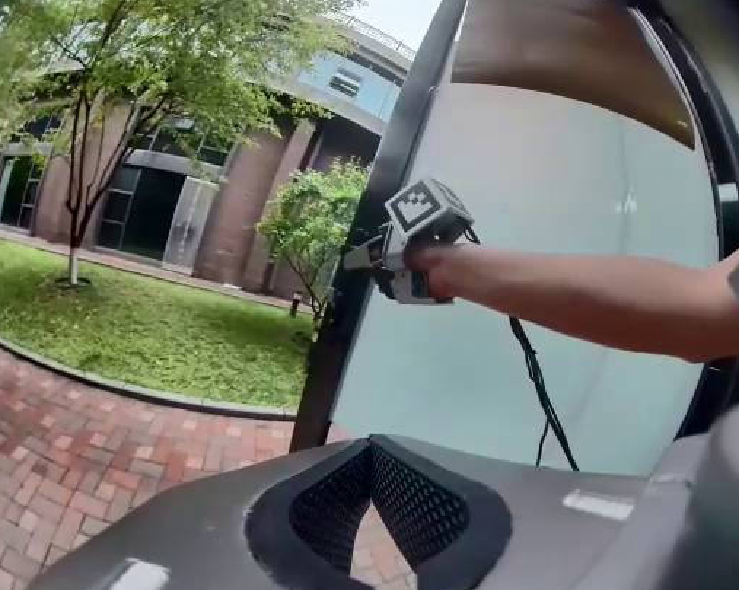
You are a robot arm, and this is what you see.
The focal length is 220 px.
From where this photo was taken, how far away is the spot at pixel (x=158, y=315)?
Around 6.9 feet
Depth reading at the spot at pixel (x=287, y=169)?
Around 16.9 feet
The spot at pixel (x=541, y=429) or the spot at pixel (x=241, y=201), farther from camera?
The spot at pixel (x=241, y=201)
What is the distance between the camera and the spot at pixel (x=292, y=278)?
Around 18.4 feet
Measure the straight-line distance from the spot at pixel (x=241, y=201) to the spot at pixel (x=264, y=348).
Around 15.1 feet
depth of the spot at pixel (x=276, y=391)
Around 5.4 feet
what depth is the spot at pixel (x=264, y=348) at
Around 7.8 feet
